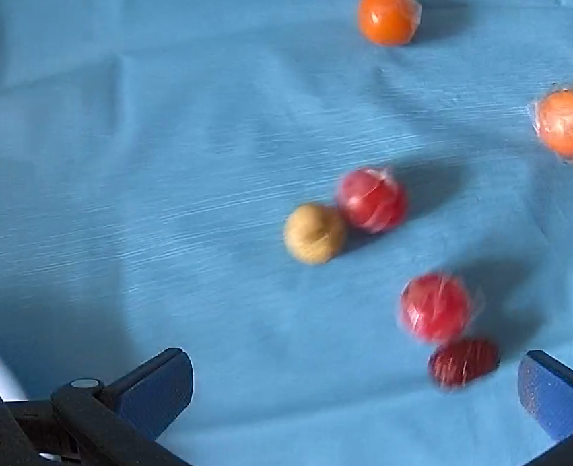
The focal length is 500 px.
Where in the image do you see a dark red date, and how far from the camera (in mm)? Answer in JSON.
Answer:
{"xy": [464, 363], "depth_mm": 196}

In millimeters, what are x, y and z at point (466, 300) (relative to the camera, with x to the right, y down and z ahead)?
(75, 29, 199)

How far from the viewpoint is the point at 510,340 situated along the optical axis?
0.690ft

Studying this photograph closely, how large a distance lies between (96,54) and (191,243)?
0.476 feet

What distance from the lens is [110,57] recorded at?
0.28m

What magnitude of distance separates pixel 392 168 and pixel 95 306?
0.528ft

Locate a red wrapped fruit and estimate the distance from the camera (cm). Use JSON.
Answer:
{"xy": [435, 306], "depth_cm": 19.8}

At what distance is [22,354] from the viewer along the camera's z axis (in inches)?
8.65

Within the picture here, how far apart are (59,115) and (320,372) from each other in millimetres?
205

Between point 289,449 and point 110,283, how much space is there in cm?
11.3

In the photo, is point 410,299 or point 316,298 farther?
point 316,298

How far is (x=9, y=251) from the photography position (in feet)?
0.79

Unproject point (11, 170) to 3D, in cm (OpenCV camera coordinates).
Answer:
(-16.1, -3.5, 25.8)

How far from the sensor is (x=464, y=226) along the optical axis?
0.23m

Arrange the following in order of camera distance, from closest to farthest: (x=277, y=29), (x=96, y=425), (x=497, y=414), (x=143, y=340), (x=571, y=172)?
1. (x=96, y=425)
2. (x=497, y=414)
3. (x=143, y=340)
4. (x=571, y=172)
5. (x=277, y=29)

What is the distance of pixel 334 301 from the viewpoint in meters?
0.22

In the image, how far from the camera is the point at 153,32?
0.29 metres

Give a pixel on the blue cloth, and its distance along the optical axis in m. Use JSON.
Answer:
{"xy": [104, 132], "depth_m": 0.263}

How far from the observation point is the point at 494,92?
0.859 feet

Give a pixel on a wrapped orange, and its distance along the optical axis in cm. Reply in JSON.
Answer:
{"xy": [568, 123], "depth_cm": 22.6}

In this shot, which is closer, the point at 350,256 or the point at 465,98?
the point at 350,256
